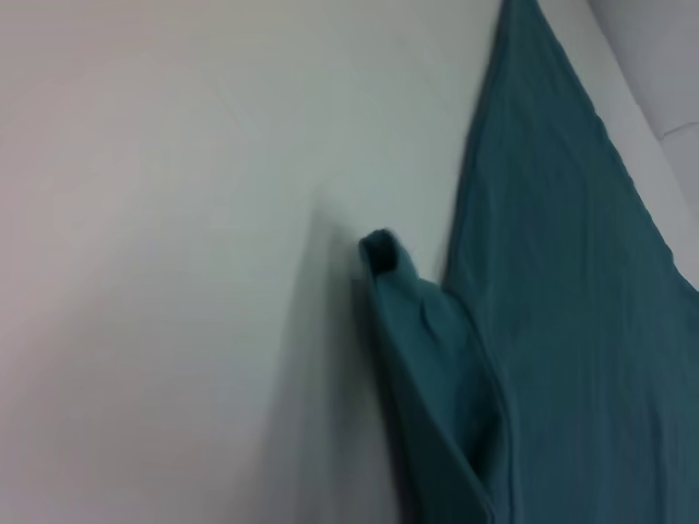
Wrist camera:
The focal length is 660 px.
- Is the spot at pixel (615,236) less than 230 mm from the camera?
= no
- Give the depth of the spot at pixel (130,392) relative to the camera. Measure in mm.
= 158
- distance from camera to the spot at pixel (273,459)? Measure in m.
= 0.188
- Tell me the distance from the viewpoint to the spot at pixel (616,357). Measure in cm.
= 47.3
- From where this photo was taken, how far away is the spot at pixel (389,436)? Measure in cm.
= 23.6
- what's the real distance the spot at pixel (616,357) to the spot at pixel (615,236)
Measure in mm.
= 145
